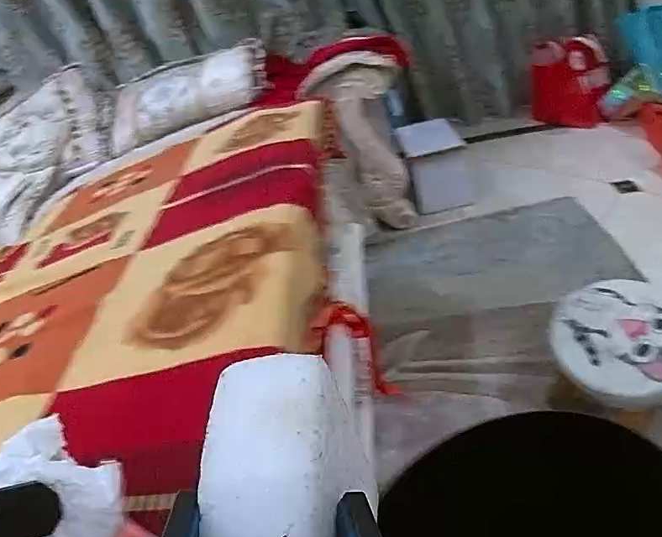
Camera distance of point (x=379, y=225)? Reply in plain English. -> That's 151 cm.
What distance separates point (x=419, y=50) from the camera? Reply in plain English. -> Roughly 201 cm from the viewpoint.
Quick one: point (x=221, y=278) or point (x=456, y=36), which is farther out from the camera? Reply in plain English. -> Point (x=456, y=36) is more distant.
